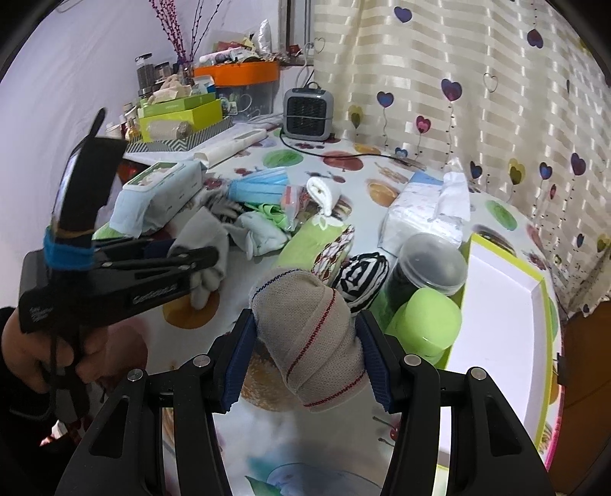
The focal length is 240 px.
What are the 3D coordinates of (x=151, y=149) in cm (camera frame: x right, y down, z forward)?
(-44.4, -30.8, 52.4)

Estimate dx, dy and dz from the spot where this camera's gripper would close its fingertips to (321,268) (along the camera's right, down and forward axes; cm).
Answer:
(1.4, -2.6, 7.5)

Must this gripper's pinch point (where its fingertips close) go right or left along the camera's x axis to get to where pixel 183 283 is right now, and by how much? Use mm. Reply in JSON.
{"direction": "left", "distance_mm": 78}

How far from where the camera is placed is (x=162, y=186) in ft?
0.873

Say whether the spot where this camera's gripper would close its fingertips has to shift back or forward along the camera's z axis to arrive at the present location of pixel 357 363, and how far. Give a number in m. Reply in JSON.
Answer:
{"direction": "back", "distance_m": 0.033}

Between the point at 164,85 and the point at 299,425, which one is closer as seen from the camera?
the point at 299,425

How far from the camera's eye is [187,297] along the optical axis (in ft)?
0.721

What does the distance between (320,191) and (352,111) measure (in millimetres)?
489

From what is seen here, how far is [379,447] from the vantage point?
5.09 inches

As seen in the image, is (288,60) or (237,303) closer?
(237,303)

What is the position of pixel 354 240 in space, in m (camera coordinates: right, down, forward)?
(0.061, -0.019, 0.284)

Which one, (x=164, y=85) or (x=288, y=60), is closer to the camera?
(x=288, y=60)

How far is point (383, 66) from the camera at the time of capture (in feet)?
1.425

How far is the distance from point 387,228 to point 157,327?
0.864ft

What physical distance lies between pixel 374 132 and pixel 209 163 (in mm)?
450

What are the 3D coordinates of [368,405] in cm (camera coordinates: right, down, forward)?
(5.2, 12.0, 15.6)

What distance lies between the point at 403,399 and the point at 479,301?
0.238 meters

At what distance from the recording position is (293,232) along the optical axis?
0.247 meters

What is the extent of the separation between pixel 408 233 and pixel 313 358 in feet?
0.609

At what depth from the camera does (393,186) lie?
1.280 ft

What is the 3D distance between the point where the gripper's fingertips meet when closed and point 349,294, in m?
0.084

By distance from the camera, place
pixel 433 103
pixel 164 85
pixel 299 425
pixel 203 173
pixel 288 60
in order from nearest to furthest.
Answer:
pixel 299 425 < pixel 203 173 < pixel 433 103 < pixel 288 60 < pixel 164 85

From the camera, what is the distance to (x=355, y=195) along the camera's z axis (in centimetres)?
35.5

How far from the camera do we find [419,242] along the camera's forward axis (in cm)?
20.0

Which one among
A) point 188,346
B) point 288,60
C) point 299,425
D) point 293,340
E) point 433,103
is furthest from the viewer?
point 288,60

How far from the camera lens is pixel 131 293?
0.329ft

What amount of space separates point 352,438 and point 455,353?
0.126 metres
